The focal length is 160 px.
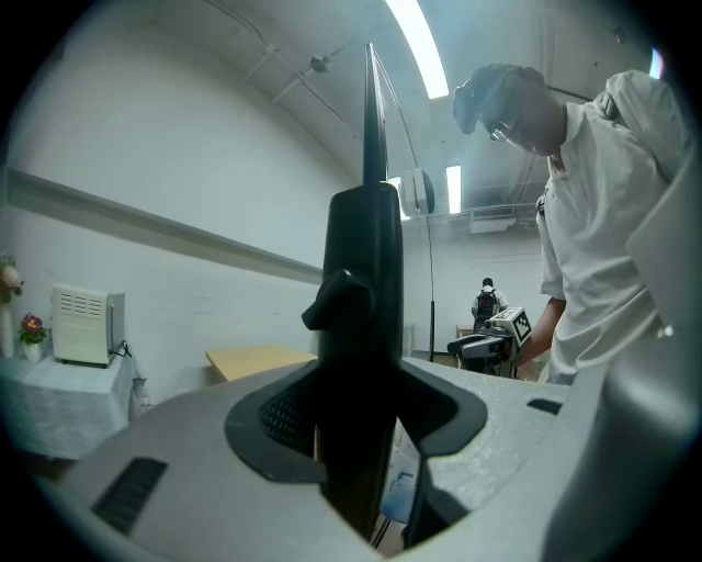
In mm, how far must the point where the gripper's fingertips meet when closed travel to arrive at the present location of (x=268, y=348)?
1386

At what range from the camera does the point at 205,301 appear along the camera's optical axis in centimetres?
93.0

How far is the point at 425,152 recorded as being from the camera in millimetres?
2107

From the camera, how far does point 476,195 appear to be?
287.0cm

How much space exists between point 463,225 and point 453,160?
2.079 metres

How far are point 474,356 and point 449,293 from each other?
4.015m

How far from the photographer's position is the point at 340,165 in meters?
2.237

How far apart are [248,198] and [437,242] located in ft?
13.856

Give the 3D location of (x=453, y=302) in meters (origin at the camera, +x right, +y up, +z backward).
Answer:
(2.407, -0.536, -3.611)

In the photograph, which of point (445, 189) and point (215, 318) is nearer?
point (215, 318)

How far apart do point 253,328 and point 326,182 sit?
1.890 metres

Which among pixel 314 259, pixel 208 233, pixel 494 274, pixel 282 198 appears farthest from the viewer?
pixel 494 274

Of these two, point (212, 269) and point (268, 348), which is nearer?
point (212, 269)

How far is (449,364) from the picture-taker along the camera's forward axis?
2.819 metres

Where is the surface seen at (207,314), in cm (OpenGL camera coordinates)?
(-102.2, -24.3, -93.9)

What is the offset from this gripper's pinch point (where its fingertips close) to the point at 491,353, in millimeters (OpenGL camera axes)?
(269, -94, -148)

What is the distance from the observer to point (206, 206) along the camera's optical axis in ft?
2.867

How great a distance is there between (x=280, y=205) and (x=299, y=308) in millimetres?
1051

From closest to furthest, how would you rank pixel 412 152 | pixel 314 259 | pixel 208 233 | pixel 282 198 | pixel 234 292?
pixel 208 233 < pixel 234 292 < pixel 282 198 < pixel 314 259 < pixel 412 152

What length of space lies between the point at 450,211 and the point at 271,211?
9.610ft

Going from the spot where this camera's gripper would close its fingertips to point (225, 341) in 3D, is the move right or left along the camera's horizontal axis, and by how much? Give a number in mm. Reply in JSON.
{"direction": "left", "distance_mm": 970}

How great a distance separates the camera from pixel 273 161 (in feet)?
4.283

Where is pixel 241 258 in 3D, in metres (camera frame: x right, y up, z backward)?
(-0.881, 0.171, -1.170)

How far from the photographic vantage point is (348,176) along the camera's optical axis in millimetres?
2414

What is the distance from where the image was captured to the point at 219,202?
95.3 centimetres

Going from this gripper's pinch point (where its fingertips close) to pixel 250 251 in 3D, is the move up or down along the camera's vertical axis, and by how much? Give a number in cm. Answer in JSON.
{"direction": "up", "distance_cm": 28.6}
